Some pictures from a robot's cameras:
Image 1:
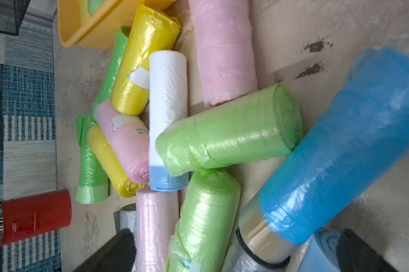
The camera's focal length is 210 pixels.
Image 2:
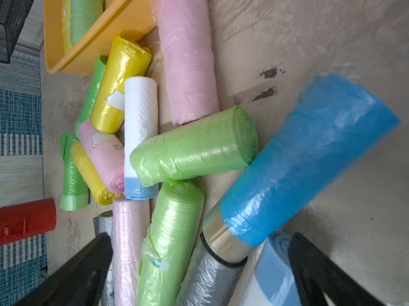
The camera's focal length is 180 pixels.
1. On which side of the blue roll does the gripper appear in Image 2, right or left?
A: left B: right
A
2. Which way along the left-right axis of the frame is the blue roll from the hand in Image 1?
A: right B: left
A
